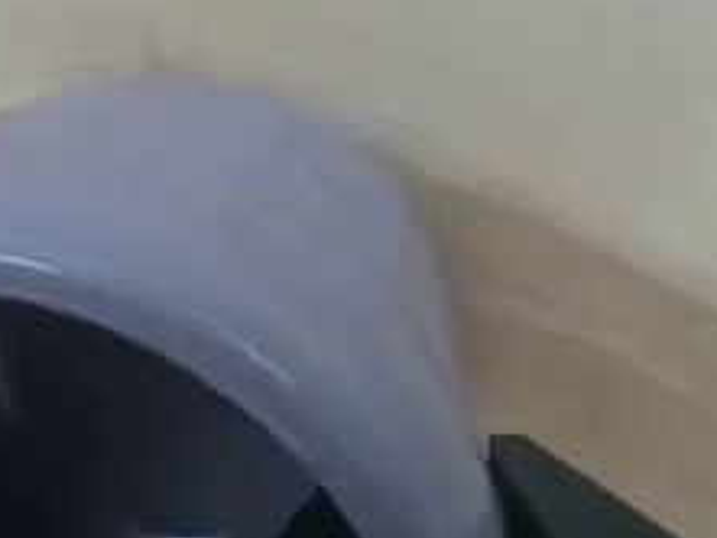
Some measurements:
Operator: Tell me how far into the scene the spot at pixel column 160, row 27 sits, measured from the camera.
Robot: 18.0 cm
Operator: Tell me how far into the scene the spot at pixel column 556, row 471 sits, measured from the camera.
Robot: 9.7 cm
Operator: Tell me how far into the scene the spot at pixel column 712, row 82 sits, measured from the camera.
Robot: 16.0 cm
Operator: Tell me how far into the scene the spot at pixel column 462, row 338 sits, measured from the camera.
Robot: 17.8 cm
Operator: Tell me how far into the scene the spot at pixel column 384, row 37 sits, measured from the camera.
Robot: 17.1 cm
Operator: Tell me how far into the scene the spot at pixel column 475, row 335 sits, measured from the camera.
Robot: 17.7 cm
